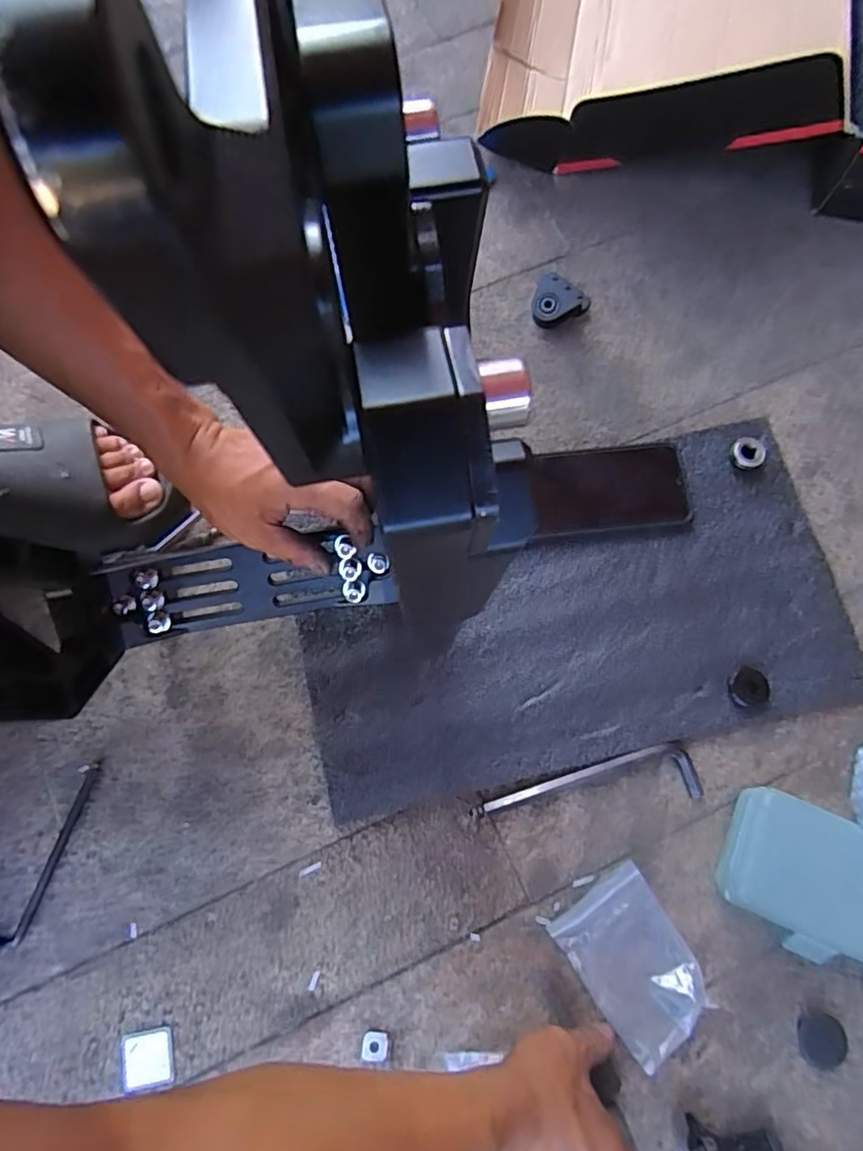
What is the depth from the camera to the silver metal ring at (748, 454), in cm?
55.6
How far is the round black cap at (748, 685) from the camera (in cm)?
50.6
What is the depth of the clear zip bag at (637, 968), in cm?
46.3
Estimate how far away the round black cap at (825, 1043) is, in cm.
45.2
